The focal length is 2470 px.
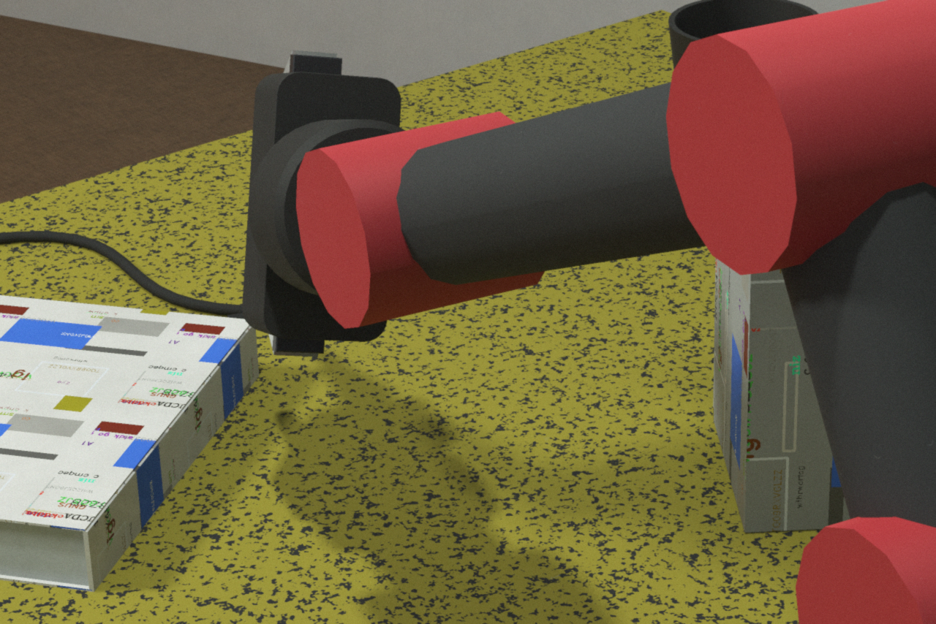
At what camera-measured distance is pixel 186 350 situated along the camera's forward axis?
3.513 feet

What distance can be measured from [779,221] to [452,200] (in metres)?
0.18

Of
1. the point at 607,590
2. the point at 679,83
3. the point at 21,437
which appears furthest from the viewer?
the point at 21,437

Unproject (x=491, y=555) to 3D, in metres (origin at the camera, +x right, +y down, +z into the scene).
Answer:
(0.009, 0.095, 0.963)

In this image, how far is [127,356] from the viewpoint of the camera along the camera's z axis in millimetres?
1067

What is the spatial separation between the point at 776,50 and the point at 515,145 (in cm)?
14.8

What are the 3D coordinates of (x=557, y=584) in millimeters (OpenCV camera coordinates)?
(34, 104, 943)

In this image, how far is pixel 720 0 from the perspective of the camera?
1.25 m

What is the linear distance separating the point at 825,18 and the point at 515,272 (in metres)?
0.18

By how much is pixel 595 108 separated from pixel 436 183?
0.273 ft

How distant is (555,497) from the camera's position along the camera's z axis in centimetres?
100.2

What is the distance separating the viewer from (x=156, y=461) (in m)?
1.00

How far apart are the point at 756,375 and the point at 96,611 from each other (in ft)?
0.87

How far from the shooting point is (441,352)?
1.12 m

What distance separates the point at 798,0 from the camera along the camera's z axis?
3560mm

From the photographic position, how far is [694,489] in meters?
1.00

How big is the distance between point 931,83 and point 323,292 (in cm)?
28.5

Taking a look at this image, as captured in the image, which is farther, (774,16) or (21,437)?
(774,16)

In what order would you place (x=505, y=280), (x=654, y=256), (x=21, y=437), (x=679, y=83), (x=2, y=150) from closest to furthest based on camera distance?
(x=679, y=83) → (x=505, y=280) → (x=21, y=437) → (x=654, y=256) → (x=2, y=150)

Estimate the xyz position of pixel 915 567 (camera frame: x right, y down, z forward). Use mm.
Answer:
(106, 61, 587)

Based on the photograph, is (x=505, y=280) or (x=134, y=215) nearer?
(x=505, y=280)

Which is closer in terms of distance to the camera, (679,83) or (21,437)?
(679,83)

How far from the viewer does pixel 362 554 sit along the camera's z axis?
967mm
